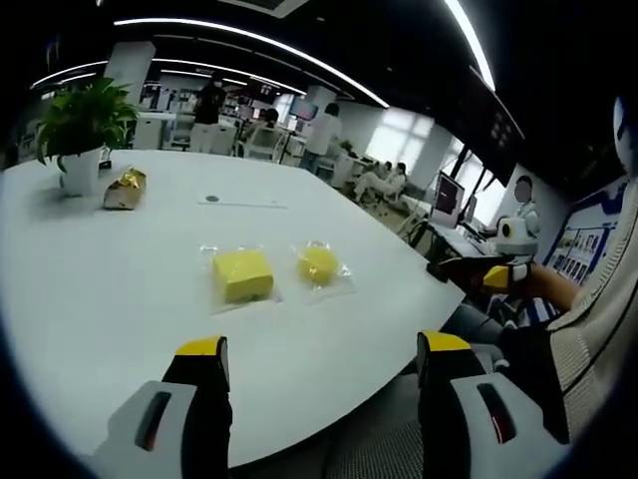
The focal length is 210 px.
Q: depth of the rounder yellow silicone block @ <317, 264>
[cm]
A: Maybe 41.3 centimeters.
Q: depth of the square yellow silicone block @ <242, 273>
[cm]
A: Maybe 30.5 centimeters.
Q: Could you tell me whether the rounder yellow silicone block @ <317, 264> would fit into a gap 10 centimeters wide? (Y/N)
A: Y
